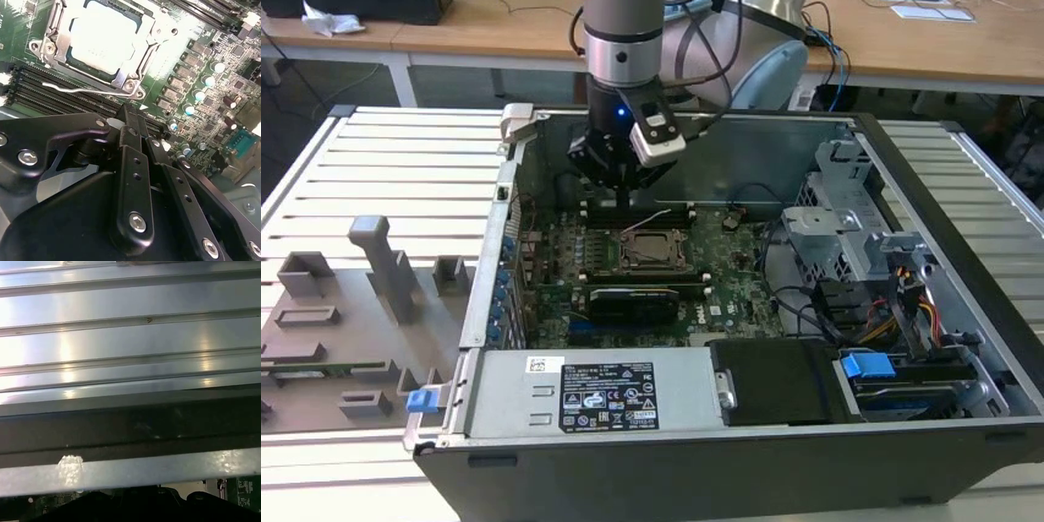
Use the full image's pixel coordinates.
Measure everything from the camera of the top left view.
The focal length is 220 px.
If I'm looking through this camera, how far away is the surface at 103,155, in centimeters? 11.1 centimeters
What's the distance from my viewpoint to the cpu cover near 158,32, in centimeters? 16.3 centimeters
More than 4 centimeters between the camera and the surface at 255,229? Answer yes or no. yes
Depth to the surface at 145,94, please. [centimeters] 19.1 centimeters
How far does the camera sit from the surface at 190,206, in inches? 3.2 inches
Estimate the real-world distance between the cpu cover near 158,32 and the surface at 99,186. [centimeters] 13.0 centimeters
